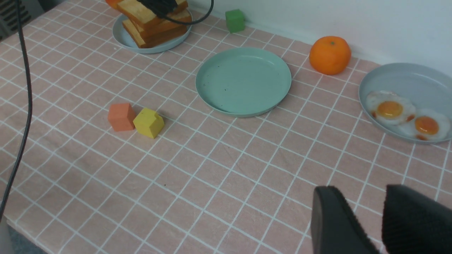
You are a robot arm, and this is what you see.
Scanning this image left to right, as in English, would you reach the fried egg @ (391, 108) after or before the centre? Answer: After
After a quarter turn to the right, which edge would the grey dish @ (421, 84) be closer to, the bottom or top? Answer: Bottom
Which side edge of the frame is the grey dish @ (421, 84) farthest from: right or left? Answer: Left
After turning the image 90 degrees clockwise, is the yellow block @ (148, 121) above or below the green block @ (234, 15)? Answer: Above
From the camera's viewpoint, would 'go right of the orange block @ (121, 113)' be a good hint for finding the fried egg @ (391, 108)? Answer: Yes
